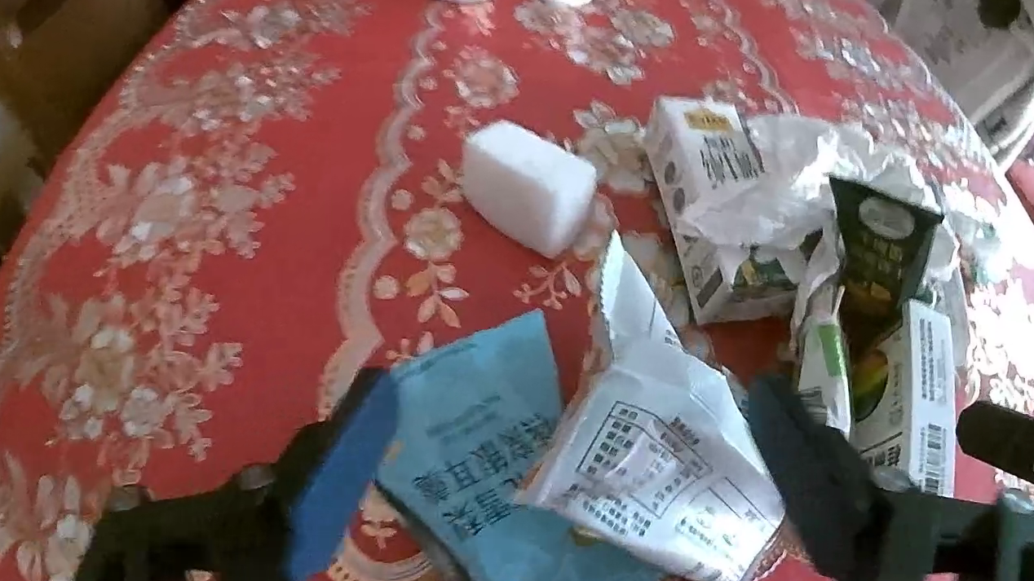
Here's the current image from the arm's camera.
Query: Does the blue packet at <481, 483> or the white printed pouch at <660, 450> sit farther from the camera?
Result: The blue packet is further.
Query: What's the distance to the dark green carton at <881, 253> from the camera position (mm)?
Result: Its depth is about 171 mm.
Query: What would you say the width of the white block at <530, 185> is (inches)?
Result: My estimate is 2.5 in.
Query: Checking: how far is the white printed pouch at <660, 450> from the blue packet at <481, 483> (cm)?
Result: About 6.7 cm apart.
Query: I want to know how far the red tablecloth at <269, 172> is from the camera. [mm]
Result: Maybe 244 mm.
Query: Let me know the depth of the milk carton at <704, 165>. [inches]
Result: Close to 8.8 in.
